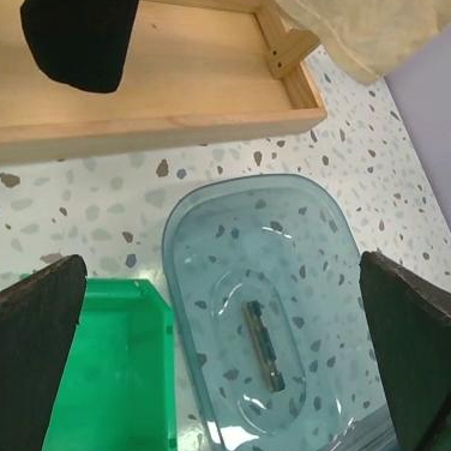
**Question:** Compute the distance along the gripper's forward axis from the finger tips to the green tray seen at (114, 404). (in centimetres)
**Answer:** 5.3 cm

**Question:** sideways offset the green tray vs gripper
(in centimetres)
**Answer:** left 11.6 cm

